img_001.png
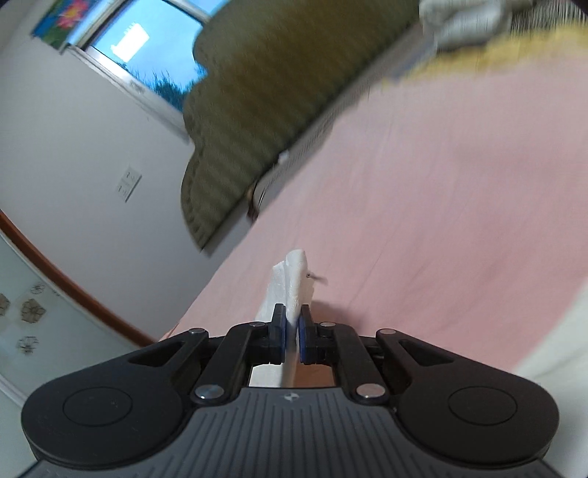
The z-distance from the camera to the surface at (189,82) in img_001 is 112.3 cm.
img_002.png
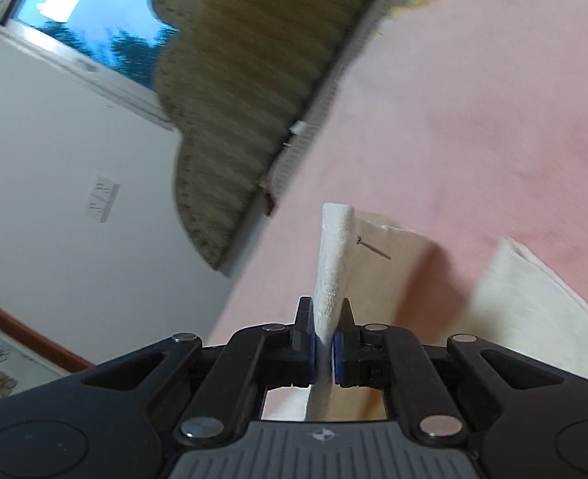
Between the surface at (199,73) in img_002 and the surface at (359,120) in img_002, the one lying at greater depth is the surface at (199,73) in img_002.
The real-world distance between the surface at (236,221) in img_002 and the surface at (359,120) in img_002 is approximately 100.1 cm.
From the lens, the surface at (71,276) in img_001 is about 126.0 cm away.
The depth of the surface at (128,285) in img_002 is 154.5 cm.
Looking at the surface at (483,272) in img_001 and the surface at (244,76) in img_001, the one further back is the surface at (244,76) in img_001.
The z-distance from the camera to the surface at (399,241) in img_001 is 22.8 cm.
